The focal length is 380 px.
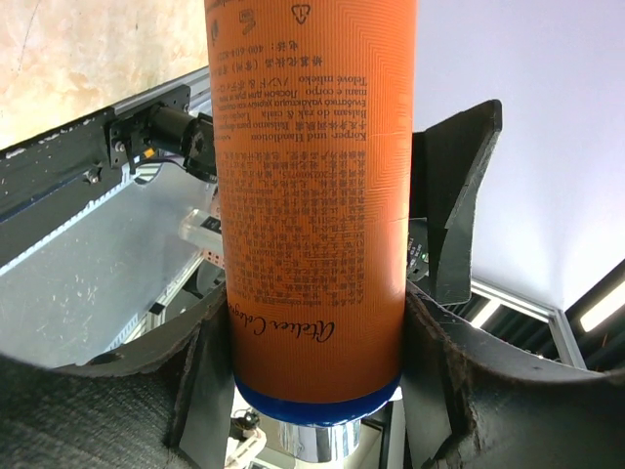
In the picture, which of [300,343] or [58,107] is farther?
[58,107]

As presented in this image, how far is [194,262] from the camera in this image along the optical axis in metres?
1.050

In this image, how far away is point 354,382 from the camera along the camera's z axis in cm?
9.8

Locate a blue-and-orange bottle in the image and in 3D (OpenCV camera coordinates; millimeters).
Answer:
(312,195), at (-1, -9, 85)

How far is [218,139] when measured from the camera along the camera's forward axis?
9.6 centimetres

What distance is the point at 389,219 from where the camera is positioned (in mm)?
93

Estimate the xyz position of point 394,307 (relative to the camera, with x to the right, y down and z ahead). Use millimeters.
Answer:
(21, 19, 103)

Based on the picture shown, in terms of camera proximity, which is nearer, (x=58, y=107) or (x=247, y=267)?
(x=247, y=267)

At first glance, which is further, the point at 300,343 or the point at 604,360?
the point at 604,360

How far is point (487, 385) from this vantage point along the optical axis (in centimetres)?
6.2

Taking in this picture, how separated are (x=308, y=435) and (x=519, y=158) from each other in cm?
80.2

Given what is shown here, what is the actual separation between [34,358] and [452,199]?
586mm

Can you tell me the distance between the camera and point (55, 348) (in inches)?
21.58

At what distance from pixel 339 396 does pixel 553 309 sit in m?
1.048

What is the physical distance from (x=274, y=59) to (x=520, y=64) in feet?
2.436

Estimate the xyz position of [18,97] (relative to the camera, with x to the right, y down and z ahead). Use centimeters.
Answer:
(-26.8, -12.3, 33.7)

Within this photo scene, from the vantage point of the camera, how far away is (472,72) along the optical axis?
0.697 metres

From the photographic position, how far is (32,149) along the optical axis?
37.5 cm
